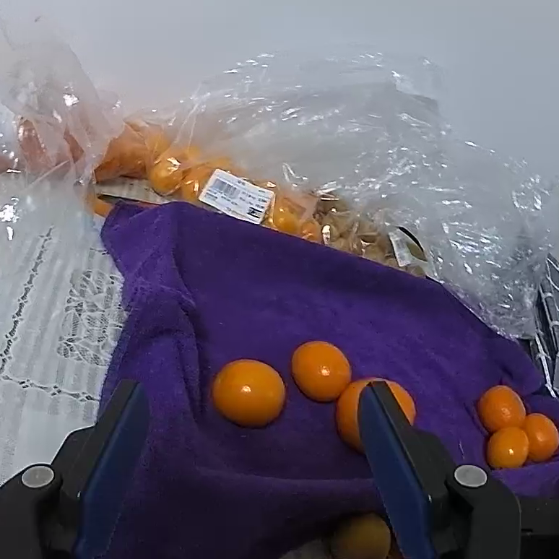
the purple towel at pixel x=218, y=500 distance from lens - 5.5 inches
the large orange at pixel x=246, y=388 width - 1.4 inches
